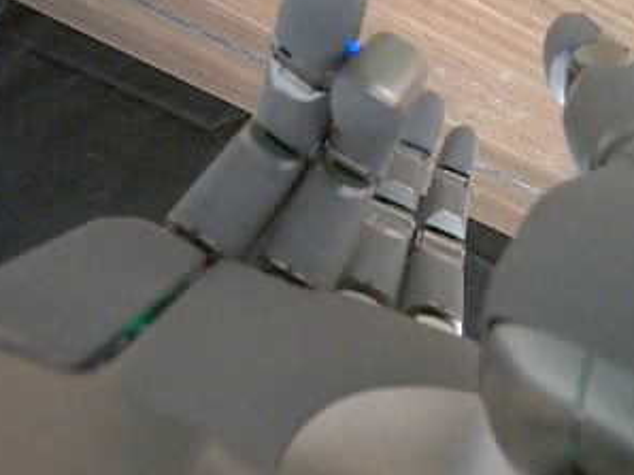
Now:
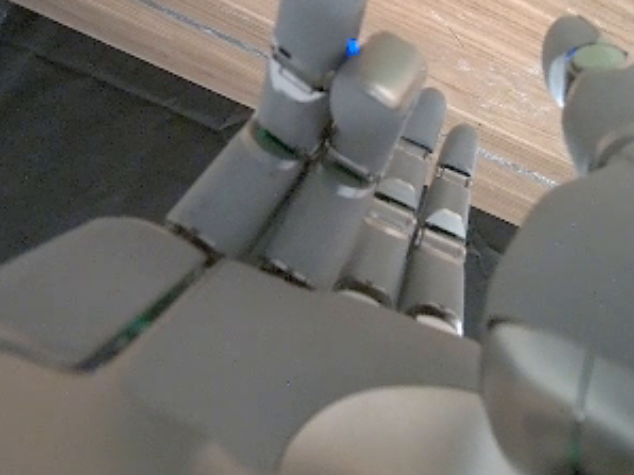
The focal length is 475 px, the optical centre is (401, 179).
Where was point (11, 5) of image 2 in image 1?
[8, 0]
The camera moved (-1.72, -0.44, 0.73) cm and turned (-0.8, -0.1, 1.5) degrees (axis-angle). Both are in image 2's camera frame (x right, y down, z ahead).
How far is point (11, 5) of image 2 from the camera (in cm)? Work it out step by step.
In image 1: (8, 0)
Lens distortion: small, but non-square pixels can throw off triangulation
Depth ≈ 69.9 cm
